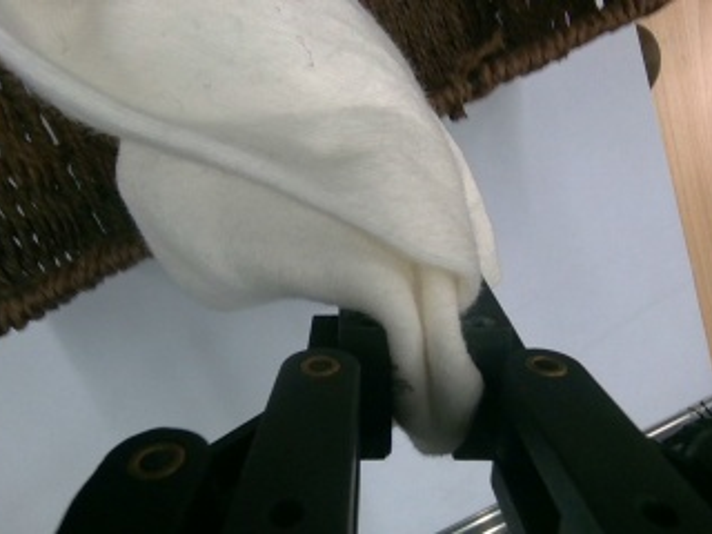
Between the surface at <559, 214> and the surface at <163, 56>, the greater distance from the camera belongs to the surface at <559, 214>.
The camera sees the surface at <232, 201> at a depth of 3.8 inches.
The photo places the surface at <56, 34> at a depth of 3.9 inches.
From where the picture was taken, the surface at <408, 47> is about 10.1 inches away.
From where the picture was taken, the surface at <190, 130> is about 3.8 inches away.
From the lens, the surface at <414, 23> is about 10.0 inches away.
